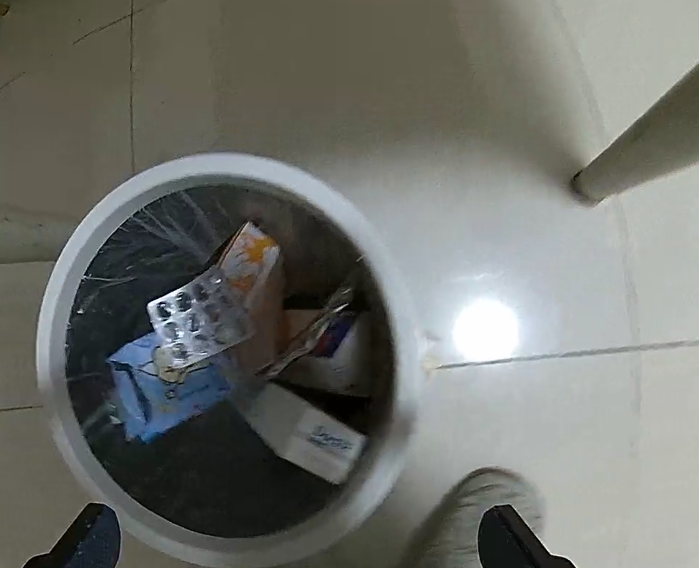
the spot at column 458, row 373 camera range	0.484 m
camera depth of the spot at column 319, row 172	0.516 m
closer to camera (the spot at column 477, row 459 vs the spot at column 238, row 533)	The spot at column 238, row 533
